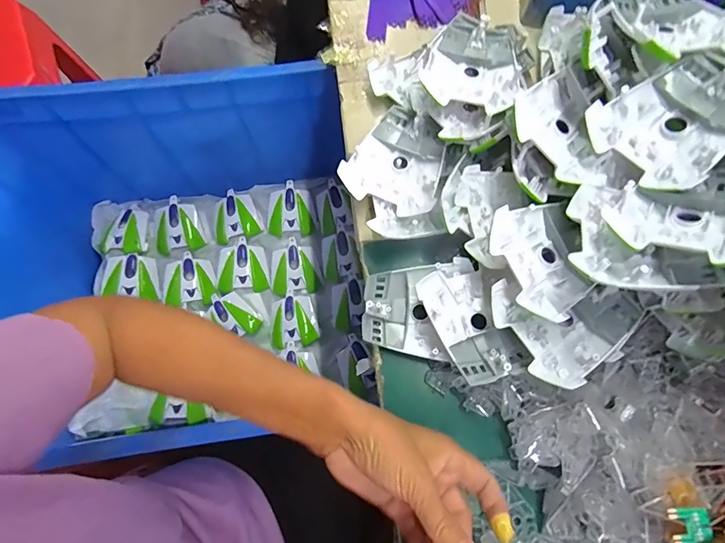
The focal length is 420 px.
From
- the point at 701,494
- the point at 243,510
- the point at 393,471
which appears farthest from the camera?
the point at 243,510

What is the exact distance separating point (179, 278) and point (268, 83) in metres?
0.397

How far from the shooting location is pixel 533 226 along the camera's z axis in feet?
1.207

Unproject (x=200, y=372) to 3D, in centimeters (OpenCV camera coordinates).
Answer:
(-12.1, 7.6, 32.1)

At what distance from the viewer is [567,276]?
0.363m

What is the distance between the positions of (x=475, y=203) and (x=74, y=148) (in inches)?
25.64

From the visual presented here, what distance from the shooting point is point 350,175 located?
43.4 cm

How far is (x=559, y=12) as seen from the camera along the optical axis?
41.5 cm

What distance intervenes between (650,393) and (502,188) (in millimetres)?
225

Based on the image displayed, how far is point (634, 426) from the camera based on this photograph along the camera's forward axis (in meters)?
0.337

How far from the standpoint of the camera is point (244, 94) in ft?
2.014

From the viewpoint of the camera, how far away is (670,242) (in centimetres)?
28.9

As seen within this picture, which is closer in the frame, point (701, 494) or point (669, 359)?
point (701, 494)

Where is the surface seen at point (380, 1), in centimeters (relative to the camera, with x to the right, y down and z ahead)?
(2.5, -35.1, 54.7)

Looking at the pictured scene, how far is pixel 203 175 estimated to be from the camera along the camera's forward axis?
0.801 meters

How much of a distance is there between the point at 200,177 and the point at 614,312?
28.34 inches

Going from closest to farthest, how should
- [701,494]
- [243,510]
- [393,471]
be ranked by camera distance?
[393,471], [701,494], [243,510]

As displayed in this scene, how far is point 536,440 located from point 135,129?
69.0 cm

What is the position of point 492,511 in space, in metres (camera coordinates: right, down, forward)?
(0.093, 0.170, 0.296)

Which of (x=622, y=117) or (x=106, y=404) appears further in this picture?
(x=106, y=404)

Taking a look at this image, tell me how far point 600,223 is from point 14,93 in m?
0.736

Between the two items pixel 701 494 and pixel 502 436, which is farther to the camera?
pixel 502 436

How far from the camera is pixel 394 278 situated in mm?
423
